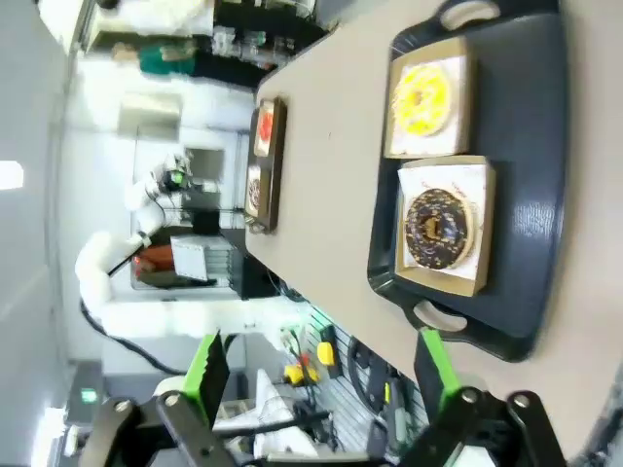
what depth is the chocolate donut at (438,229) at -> 1.2 feet
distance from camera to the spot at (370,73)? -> 1.8 feet
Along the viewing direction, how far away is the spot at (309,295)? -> 2.5 feet
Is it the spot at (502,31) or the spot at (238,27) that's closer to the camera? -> The spot at (502,31)
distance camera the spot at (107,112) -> 11.7 feet
